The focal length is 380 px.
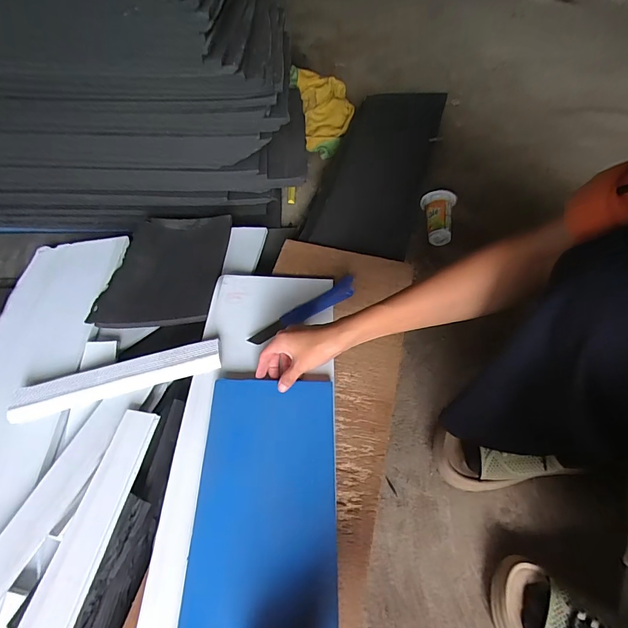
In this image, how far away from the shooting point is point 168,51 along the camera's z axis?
1.632ft

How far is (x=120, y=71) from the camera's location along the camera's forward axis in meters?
0.531

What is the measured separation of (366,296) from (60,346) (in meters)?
0.470

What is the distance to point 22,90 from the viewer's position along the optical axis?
0.549m

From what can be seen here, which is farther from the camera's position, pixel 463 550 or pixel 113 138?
pixel 113 138

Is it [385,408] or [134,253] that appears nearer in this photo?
[385,408]

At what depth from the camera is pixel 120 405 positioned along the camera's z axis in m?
0.497

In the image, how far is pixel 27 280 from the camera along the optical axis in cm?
66.0

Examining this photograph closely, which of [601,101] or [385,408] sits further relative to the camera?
[601,101]

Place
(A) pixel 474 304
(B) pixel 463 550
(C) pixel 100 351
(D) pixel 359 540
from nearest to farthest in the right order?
1. (A) pixel 474 304
2. (D) pixel 359 540
3. (B) pixel 463 550
4. (C) pixel 100 351

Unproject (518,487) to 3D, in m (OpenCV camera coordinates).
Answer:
(0.280, 0.237, 0.526)

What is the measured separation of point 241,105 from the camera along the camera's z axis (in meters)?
0.562

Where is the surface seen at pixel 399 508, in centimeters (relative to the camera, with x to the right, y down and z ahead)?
(11.3, 25.6, 50.9)

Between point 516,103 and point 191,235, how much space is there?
92.1 cm

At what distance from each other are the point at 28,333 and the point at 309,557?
1.730ft

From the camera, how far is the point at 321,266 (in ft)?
2.077

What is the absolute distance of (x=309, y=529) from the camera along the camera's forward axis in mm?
431

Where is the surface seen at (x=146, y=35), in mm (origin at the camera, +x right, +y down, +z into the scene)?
(-214, -357, 486)

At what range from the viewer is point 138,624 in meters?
0.380

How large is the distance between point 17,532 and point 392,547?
429 mm

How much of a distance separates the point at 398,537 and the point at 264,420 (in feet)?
0.746

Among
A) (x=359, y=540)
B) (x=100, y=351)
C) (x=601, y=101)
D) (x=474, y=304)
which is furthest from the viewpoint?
(x=601, y=101)

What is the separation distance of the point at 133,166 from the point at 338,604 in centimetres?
69.5
